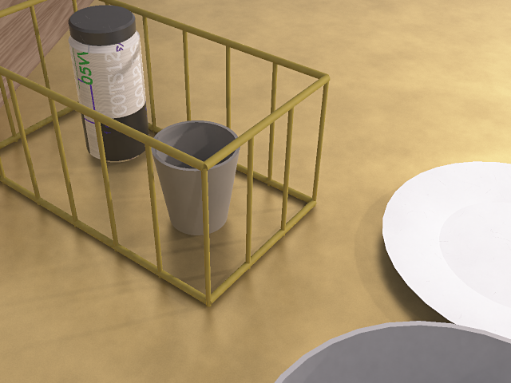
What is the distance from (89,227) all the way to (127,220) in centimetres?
3.6

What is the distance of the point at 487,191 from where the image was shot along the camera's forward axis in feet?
2.008

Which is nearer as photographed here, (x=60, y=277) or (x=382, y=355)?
(x=382, y=355)

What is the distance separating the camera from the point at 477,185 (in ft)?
2.017

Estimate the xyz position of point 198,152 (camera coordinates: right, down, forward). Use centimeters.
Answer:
(-5.2, -3.5, 57.9)

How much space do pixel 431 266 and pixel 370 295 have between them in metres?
0.058

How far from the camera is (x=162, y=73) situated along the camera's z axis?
0.798m

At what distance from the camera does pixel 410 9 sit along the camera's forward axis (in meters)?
0.976

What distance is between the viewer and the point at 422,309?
1.658 feet

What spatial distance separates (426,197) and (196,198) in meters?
0.219

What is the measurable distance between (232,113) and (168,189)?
216 mm

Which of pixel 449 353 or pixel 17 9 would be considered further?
pixel 17 9

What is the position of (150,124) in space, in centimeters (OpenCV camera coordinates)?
(-11.4, -7.3, 69.3)

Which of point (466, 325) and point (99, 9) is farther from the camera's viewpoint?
point (99, 9)

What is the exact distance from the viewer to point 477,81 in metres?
0.800

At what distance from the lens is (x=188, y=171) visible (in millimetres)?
509

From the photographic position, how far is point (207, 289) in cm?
48.9
